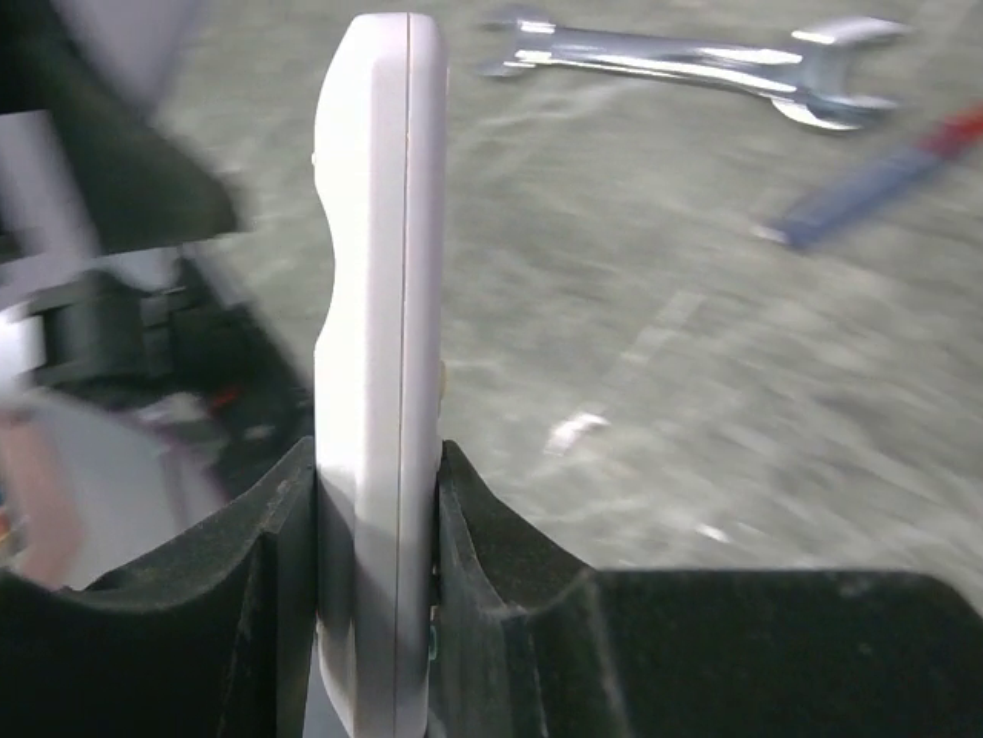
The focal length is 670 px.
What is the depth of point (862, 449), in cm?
28.1
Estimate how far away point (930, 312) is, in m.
0.268
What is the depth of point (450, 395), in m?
0.413
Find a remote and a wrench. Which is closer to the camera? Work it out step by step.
Remote: pixel (380, 114), depth ≈ 9.9 cm
Wrench: pixel (796, 76), depth ≈ 29.4 cm
Compare the depths: 9.9 < 29.4
Closer: remote
